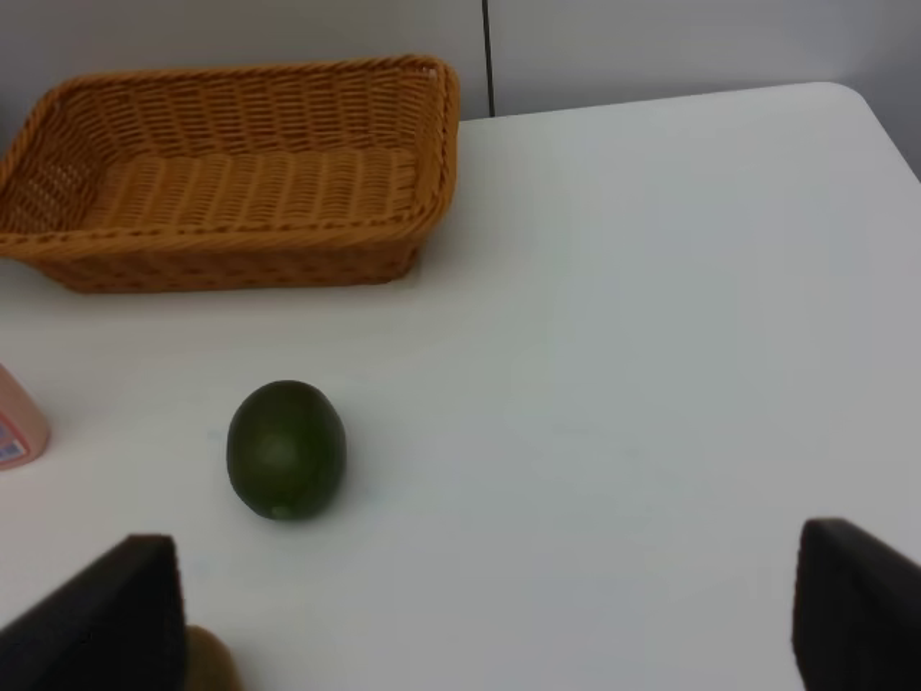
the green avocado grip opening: 57mm
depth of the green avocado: 408mm
